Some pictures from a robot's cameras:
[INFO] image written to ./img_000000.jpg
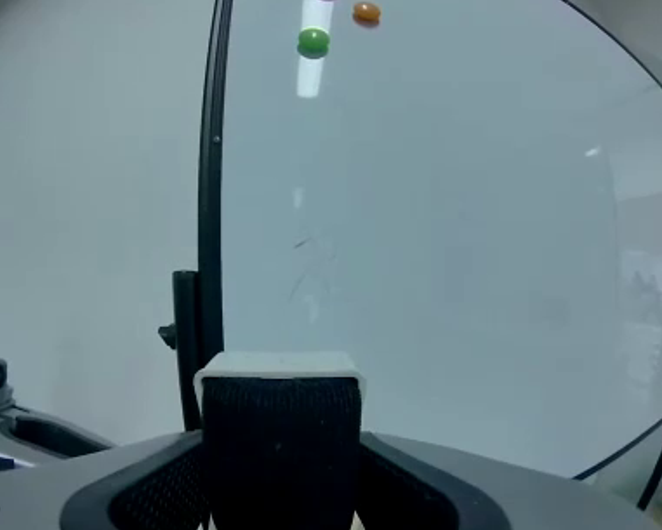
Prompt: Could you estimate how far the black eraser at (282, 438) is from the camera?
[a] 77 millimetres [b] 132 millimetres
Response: [a] 77 millimetres

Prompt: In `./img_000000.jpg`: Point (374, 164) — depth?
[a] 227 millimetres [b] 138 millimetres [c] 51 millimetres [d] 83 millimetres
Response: [a] 227 millimetres

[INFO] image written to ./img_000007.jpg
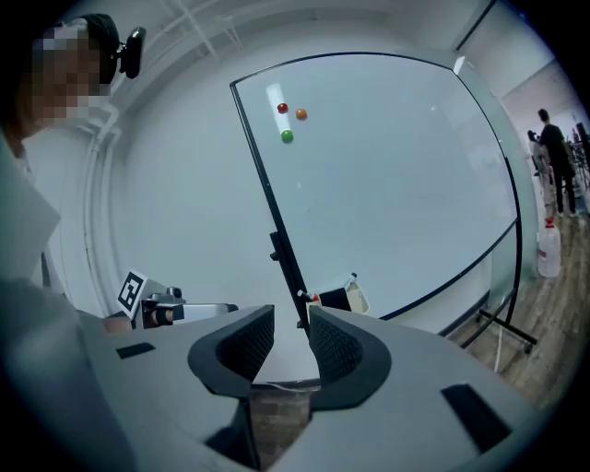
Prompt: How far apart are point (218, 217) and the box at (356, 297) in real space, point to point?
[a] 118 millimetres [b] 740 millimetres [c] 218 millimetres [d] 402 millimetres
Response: [d] 402 millimetres

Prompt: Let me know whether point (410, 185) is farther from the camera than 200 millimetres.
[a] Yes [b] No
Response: [a] Yes

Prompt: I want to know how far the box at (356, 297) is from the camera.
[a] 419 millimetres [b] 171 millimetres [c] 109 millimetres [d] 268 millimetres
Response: [d] 268 millimetres

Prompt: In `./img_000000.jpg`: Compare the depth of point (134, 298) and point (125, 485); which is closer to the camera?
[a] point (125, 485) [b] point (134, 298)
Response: [a] point (125, 485)

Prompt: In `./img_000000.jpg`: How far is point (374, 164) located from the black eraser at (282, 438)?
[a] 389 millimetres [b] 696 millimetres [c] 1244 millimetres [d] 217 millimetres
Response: [d] 217 millimetres

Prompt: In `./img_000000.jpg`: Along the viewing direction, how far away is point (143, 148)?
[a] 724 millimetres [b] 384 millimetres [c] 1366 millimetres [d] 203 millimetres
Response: [d] 203 millimetres

